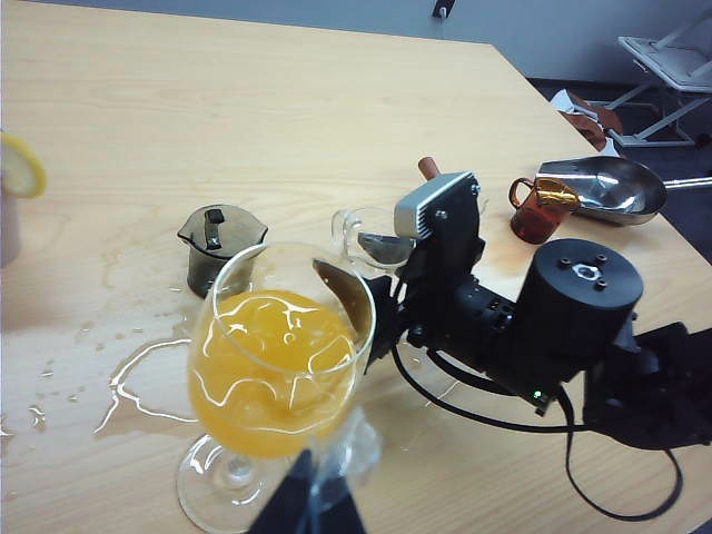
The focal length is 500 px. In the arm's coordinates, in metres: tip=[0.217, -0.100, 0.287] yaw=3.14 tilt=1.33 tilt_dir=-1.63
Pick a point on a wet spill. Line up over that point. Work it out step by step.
Wet spill: pixel (139, 378)
Spot straight below the gripper: below the image
Gap right in the image ≈ -0.098 m
Gap up in the image ≈ 0.164 m
Image right, in the arm's axes = (cos(yaw), sin(yaw)) = (cos(3.14), sin(3.14)) = (-1.000, 0.002)
Image up, in the arm's axes = (-sin(yaw), cos(yaw)) = (-0.002, -1.000)
Move = gap right × image right + gap up × image up = -0.098 × (-1.000, 0.002) + 0.164 × (-0.002, -1.000) = (0.098, -0.164) m
Target = tip + move = (0.217, -0.100) + (0.098, -0.164) = (0.315, -0.264) m
Length of the move = √(0.098² + (-0.164)²) = 0.191 m
Lined up before the move (within 0.02 m)? 0.191 ≥ 0.02, so no
